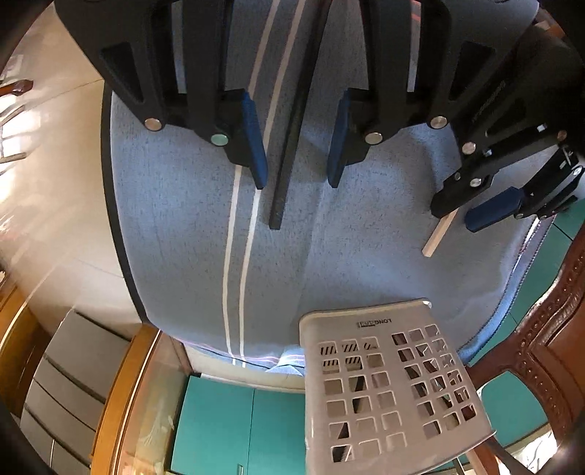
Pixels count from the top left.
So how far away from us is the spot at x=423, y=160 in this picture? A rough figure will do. 12 cm
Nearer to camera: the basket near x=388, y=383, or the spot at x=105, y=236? The basket near x=388, y=383
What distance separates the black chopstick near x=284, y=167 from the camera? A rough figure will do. 12 cm
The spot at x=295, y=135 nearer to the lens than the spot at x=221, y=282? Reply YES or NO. YES
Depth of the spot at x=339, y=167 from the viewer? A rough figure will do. 10 cm
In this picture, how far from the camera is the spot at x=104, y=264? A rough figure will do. 74 cm
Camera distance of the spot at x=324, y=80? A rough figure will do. 9 cm
